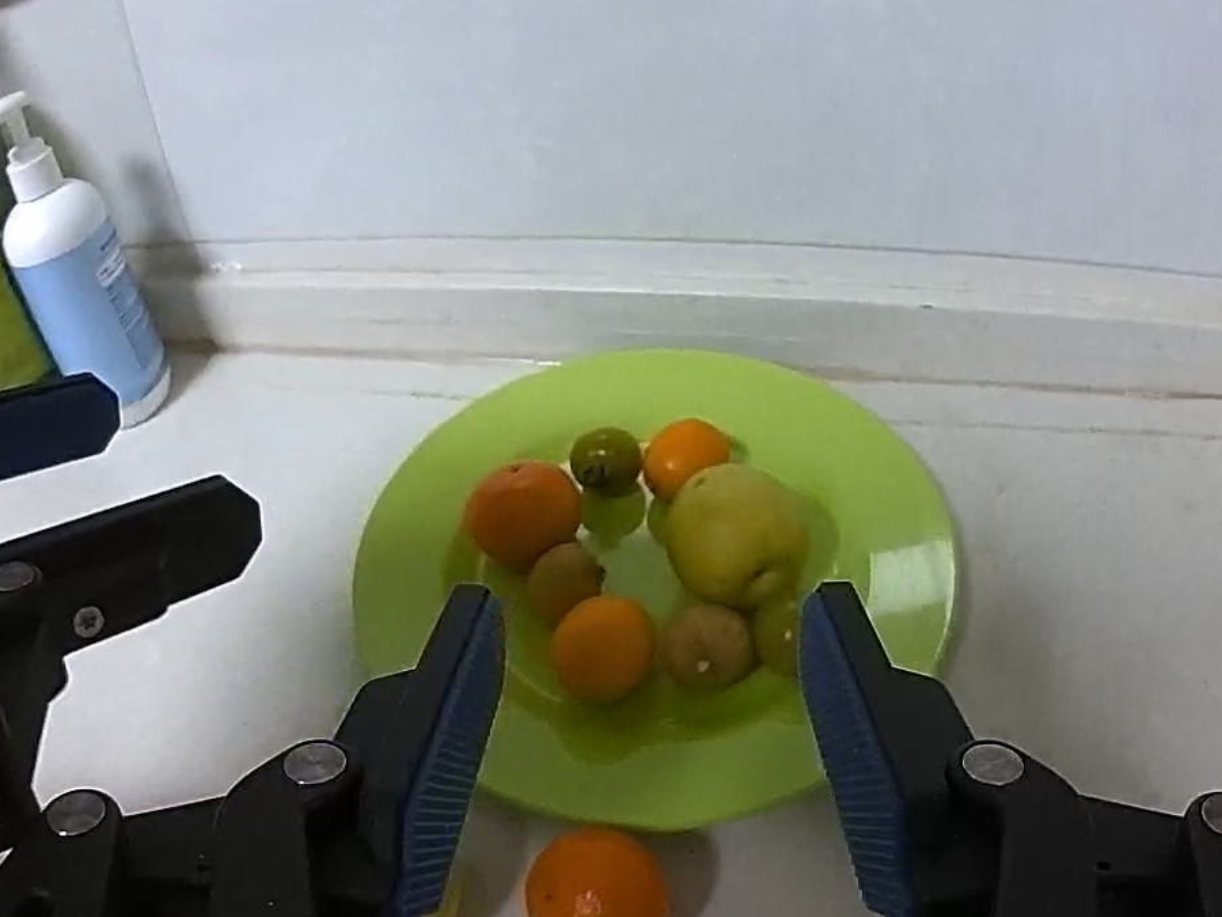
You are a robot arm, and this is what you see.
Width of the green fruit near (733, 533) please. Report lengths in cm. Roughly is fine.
~5 centimeters
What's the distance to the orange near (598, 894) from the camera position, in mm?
~187 millimeters
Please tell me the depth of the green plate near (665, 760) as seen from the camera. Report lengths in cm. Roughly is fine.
~24 centimeters
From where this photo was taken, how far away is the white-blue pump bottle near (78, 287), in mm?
~340 millimeters
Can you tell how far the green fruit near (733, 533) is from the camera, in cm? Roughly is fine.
~27 centimeters
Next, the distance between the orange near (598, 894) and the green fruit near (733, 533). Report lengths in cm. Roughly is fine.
~12 centimeters
